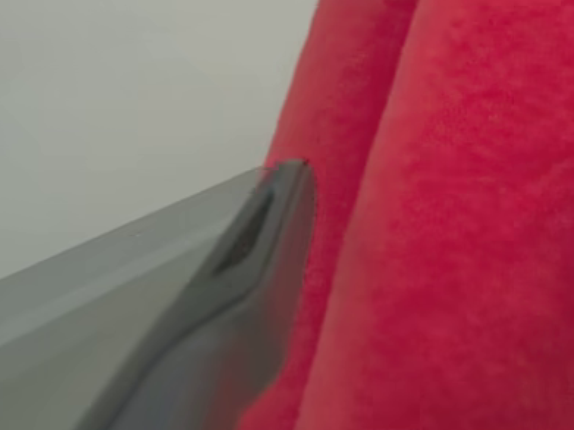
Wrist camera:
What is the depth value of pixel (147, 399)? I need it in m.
Roughly 0.076 meters from the viewpoint.

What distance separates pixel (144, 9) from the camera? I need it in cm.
Somewhere near 79.6 centimeters.

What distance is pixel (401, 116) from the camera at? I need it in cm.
Approximately 11.0 centimeters.

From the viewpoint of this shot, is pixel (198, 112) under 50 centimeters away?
no

